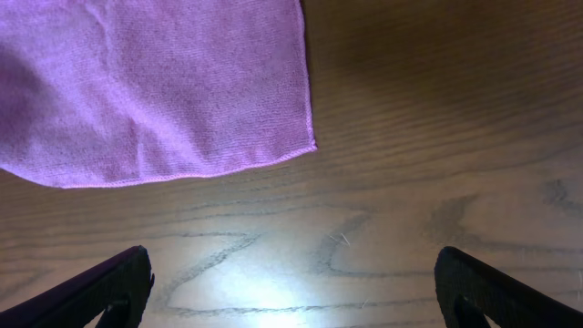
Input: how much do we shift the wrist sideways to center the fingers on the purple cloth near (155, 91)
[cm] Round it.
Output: 10 to the left
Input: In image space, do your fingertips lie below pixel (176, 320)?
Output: no
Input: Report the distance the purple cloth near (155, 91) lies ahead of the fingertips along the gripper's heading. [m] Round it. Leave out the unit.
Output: 0.16
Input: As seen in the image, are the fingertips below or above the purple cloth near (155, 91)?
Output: below
